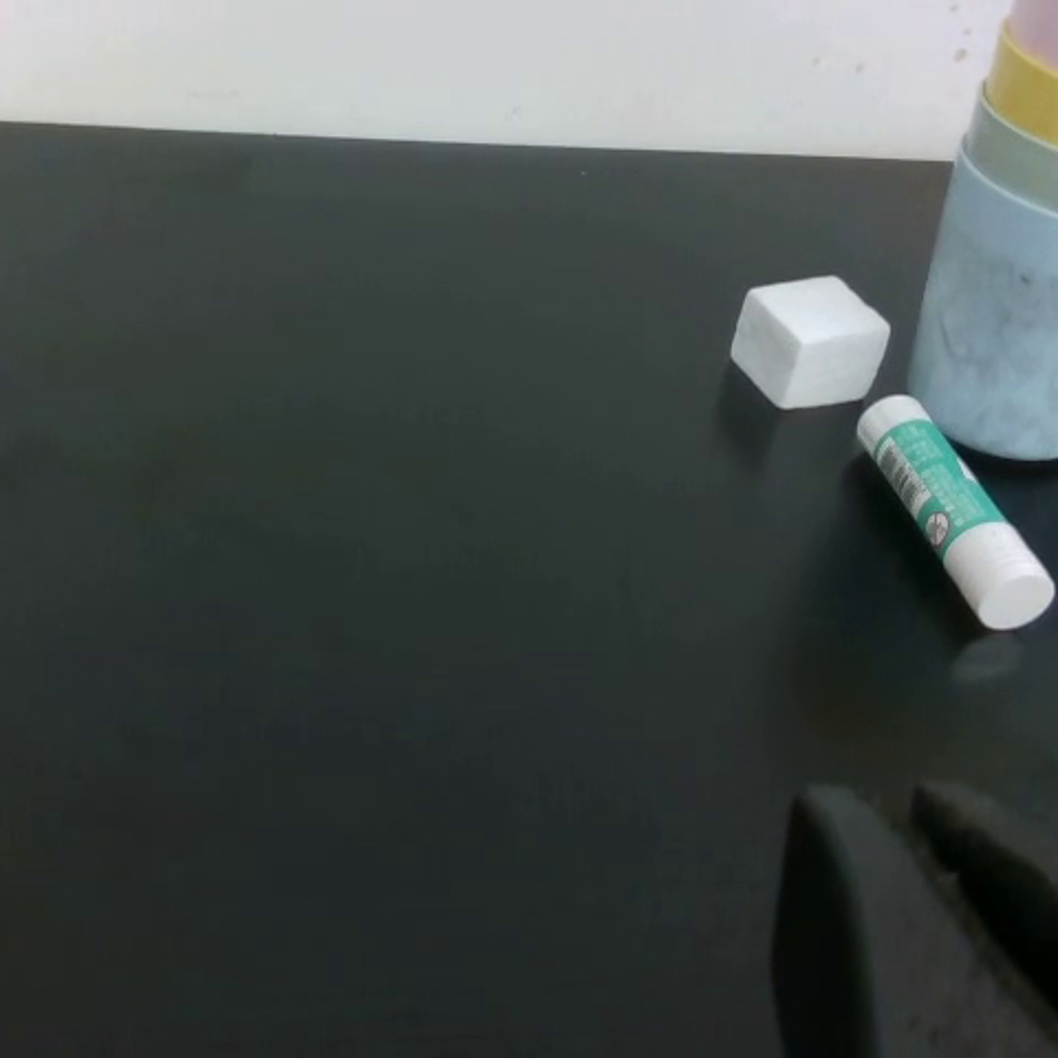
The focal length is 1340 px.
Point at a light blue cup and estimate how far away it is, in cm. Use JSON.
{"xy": [999, 353], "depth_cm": 41.1}
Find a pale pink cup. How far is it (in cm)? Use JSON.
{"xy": [1037, 38], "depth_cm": 35.9}
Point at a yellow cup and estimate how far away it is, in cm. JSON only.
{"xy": [1037, 98], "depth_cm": 36.5}
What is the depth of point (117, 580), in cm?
35.9
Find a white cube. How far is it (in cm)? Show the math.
Position in the image: (807, 342)
Opposite edges: (735, 342), (887, 342)
Apparent span = 887 - 735 = 152 px
Physical span: about 4.9 cm
Distance = focal length * physical span / apparent span = 1340 * 4.9 / 152 = 43.2 cm
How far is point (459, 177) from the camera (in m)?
0.569
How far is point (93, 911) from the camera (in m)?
0.280
